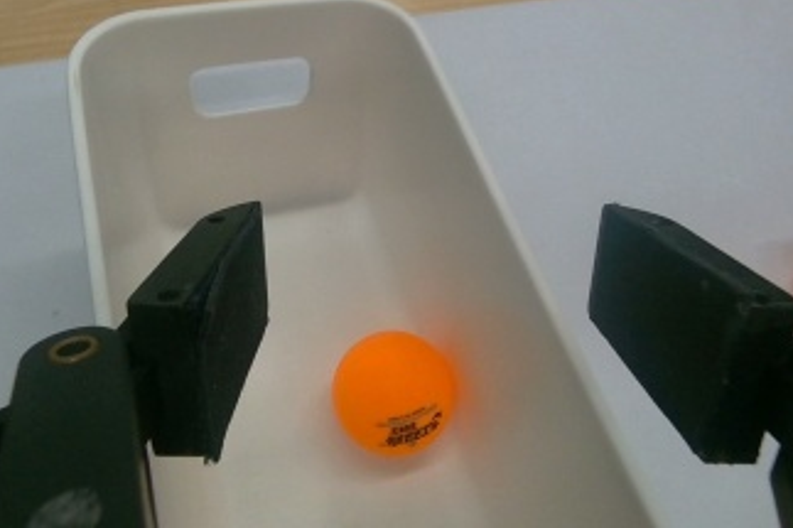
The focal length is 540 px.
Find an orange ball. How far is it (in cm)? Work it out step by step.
Location: (396, 379)
Edges: (349, 349), (436, 436)
Apparent size = √((436 − 349)² + (436 − 349)²) = 123 px
Actual size ≈ 4.0 cm
Distance from the camera = focal length × actual size ÷ apparent size = 540 × 4.0 ÷ 123 = 17.6 cm
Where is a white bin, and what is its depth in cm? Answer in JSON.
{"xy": [322, 79], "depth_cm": 18.8}
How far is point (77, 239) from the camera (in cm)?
21.9
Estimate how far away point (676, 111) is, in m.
0.302
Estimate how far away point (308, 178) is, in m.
0.224
